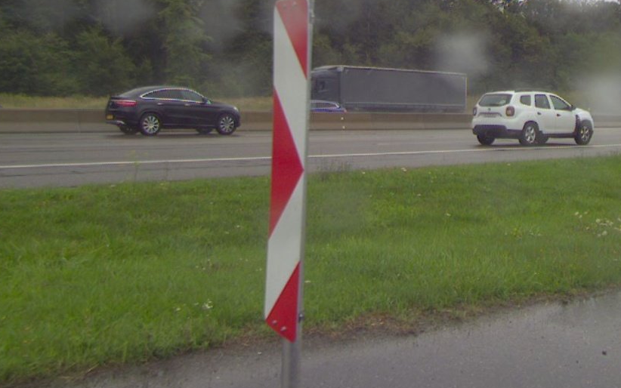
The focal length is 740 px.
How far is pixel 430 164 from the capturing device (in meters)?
12.0

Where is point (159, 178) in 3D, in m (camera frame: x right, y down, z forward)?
(-1.84, -0.20, 9.55)

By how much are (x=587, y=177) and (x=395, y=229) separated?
5139mm

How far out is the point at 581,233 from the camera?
7389mm

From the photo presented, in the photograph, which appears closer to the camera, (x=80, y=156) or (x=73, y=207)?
(x=73, y=207)

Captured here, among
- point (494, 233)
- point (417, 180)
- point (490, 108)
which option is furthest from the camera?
point (490, 108)

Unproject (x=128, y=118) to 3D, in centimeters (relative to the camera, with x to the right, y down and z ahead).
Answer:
(-607, -250, 2579)

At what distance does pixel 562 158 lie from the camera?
45.5 feet

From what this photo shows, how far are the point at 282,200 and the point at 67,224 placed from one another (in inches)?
95.8

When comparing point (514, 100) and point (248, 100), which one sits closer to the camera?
point (248, 100)

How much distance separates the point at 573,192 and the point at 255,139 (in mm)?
9599

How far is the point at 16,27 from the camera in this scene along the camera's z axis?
68924 mm

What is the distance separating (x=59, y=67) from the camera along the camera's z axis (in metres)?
77.5

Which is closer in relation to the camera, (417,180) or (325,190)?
(325,190)

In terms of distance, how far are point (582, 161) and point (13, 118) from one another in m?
20.6

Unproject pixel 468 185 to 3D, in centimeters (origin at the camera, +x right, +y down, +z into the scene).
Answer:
(232, -11, 1074)

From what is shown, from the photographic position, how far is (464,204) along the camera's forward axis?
31.8ft

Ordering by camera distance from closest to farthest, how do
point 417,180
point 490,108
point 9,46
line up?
point 417,180 → point 490,108 → point 9,46

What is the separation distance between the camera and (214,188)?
941cm

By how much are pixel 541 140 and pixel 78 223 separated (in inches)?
626

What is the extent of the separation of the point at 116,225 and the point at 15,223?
0.93 metres

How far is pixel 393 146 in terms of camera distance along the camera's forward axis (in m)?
16.9

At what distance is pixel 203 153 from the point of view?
1423cm
